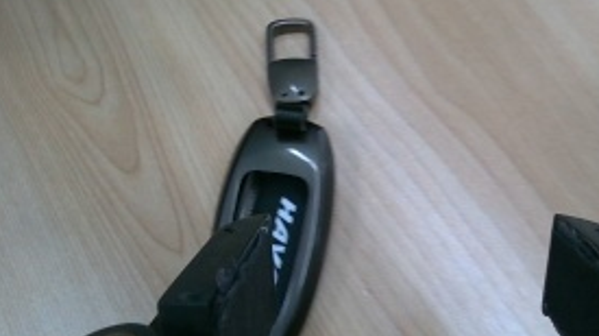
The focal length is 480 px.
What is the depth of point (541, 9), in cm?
20.9
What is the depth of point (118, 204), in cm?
18.6
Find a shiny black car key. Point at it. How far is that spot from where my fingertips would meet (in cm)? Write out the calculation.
Where the fingertips would meet: pixel (406, 247), depth ≈ 11.2 cm
Shiny black car key: pixel (282, 173), depth ≈ 16.8 cm
Forward = object depth − fingertip depth = 16.8 − 11.2 = 5.6 cm
Right of the fingertips ≈ -4.0 cm
Down from the fingertips ≈ -2.3 cm
Straight-line distance = √(forward² + right² + down²) = √(5.6² + (-4.0)² + (-2.3)²) = 7.3 cm
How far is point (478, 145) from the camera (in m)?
0.191
